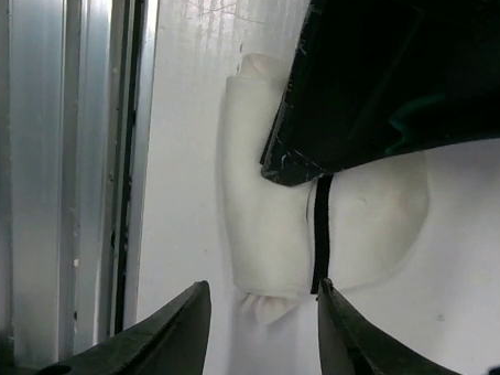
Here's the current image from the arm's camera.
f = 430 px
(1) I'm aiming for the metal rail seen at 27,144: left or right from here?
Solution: left
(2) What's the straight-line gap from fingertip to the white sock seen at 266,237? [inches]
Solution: about 1.0 in
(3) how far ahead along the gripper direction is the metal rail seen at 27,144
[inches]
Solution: about 2.5 in
